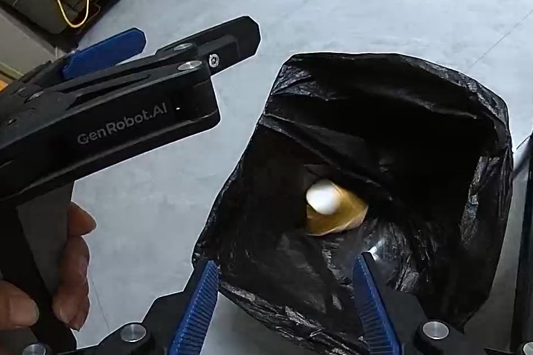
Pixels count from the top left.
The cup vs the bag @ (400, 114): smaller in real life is the cup.
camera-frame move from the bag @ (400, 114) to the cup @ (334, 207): 8.0 cm left, 13.1 cm down and 7.3 cm forward
